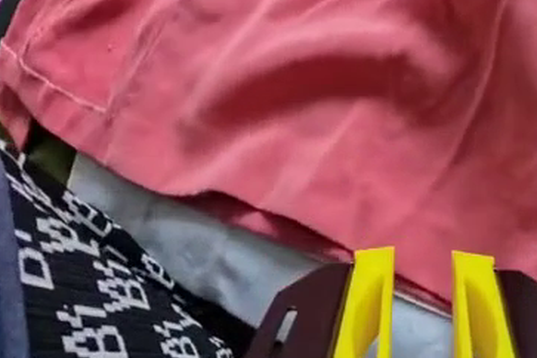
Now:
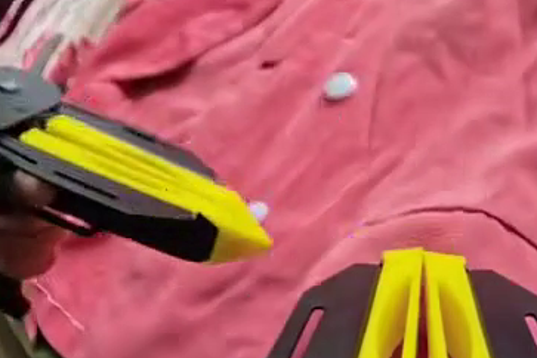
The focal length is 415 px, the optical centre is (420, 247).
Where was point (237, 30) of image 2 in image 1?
out of view
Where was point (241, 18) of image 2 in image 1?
out of view
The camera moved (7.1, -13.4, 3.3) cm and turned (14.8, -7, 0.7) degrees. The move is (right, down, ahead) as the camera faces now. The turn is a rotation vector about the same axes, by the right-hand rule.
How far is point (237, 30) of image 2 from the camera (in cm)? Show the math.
In image 1: out of view, so can't triangulate
Depth by eye ≈ 43.3 cm
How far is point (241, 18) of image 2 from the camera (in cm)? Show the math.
In image 1: out of view, so can't triangulate
Depth by eye ≈ 43.9 cm
